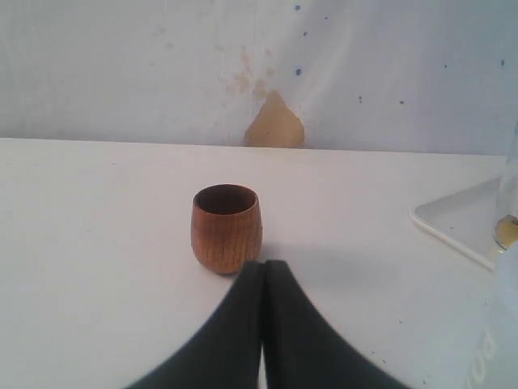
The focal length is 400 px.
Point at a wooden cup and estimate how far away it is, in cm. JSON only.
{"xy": [227, 229], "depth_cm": 37.6}
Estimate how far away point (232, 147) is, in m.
0.71
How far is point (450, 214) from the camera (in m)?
0.52
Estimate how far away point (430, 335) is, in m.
0.35
